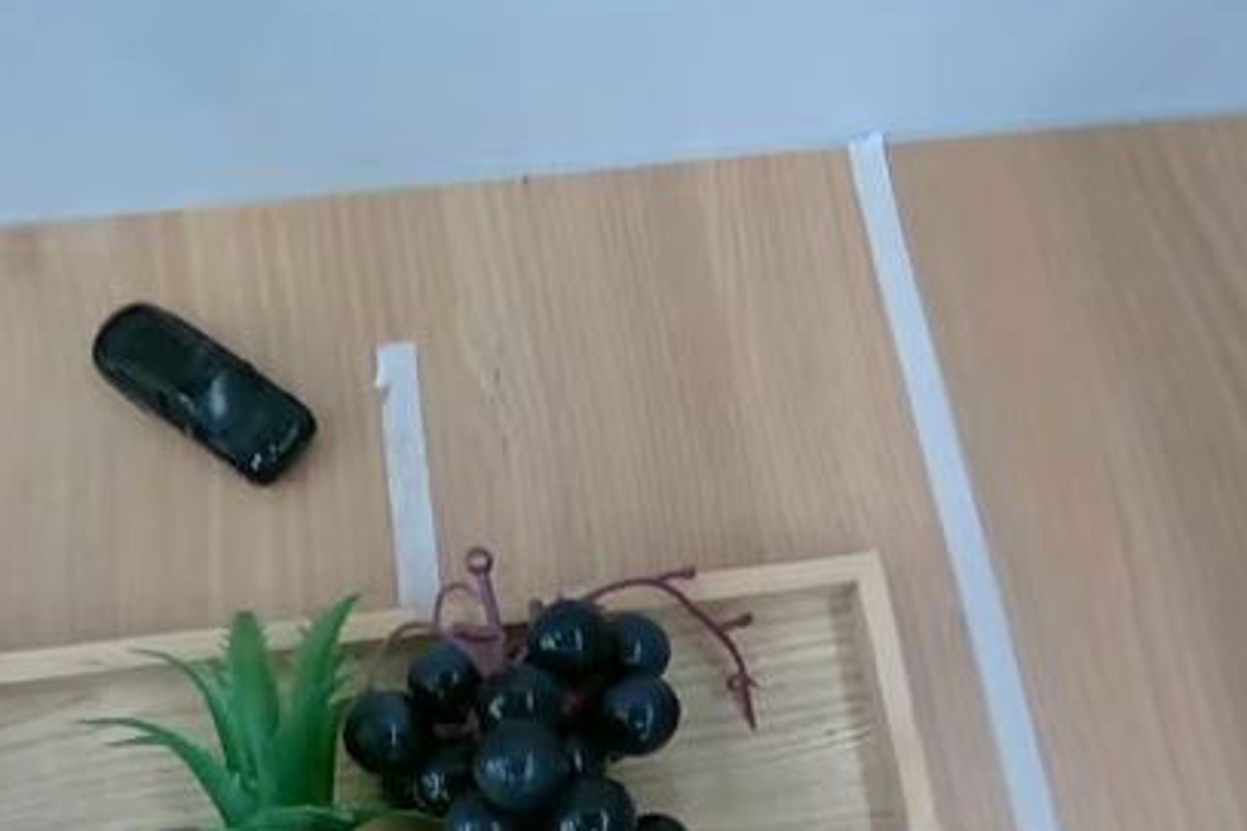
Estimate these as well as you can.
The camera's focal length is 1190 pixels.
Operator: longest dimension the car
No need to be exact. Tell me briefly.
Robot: 7 centimetres.
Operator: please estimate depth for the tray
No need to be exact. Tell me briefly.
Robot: Looks like 31 centimetres.
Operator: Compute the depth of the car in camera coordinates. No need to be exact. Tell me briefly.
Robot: Roughly 34 centimetres.
